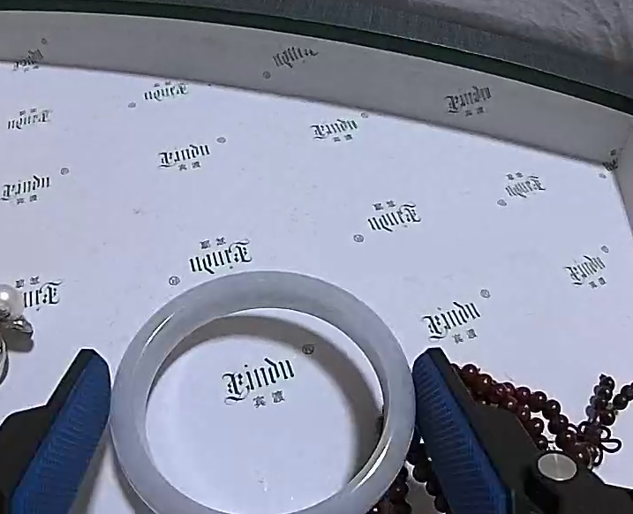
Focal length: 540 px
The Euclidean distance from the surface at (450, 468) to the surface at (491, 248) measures 100mm.
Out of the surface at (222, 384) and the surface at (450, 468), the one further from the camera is the surface at (222, 384).
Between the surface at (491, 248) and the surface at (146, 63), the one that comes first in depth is the surface at (491, 248).
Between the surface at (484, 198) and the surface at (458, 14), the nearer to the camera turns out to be the surface at (484, 198).
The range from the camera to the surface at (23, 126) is 194mm.
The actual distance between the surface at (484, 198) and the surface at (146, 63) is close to 151mm.
